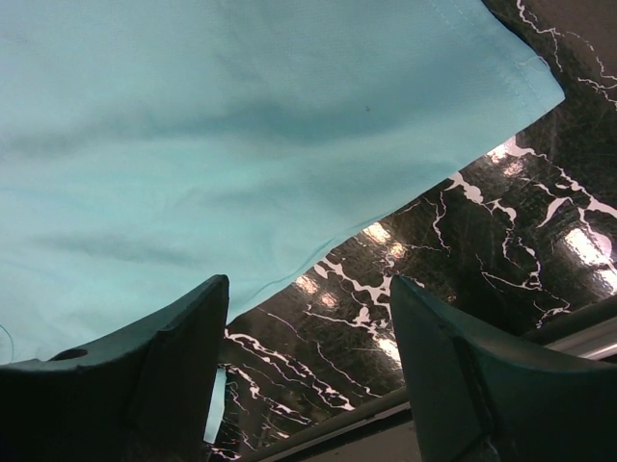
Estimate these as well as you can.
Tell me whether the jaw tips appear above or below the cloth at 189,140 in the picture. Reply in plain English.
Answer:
The jaw tips appear below the cloth at 189,140 in the picture.
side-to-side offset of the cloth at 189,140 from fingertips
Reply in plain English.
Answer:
The lateral offset of the cloth at 189,140 from the gripper fingertips is 7.4 centimetres to the left.
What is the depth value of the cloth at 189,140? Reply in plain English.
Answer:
The cloth at 189,140 sits 23.5 centimetres from the camera.
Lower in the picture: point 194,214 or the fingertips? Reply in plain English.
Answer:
The fingertips are lower in the picture.
